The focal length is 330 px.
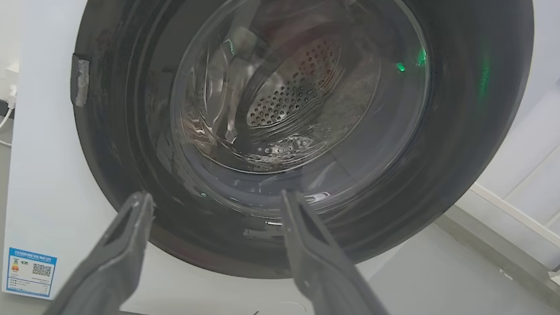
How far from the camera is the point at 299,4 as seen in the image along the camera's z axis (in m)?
0.361

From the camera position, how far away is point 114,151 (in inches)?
13.38

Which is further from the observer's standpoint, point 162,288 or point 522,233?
point 522,233

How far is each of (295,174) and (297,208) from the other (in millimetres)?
414

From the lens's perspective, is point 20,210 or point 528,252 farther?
point 528,252

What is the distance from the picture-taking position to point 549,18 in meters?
0.431

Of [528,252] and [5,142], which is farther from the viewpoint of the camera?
[528,252]

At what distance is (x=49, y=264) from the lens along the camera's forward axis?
442 millimetres

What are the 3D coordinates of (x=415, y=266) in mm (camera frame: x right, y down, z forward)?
(499, 405, 1276)

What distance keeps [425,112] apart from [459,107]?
35 mm

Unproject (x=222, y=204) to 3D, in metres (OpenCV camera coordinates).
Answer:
(-0.079, 0.064, 0.438)

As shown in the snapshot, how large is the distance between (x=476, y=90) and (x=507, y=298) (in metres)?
1.385

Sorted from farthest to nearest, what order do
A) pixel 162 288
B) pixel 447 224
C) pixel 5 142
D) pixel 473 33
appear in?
pixel 447 224 > pixel 5 142 > pixel 162 288 > pixel 473 33

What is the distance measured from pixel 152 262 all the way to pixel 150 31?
0.350 m

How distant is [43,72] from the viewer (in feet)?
0.999

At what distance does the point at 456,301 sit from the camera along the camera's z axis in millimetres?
1210

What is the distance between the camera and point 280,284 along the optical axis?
22.83 inches

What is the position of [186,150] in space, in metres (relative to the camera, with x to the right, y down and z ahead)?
(-0.119, -0.010, 0.402)

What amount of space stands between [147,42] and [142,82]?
4.0 centimetres

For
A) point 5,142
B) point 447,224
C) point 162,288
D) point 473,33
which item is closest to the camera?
point 473,33

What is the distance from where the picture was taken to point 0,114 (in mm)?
859

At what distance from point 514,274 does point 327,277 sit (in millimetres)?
2001

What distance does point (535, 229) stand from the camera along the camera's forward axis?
1898mm
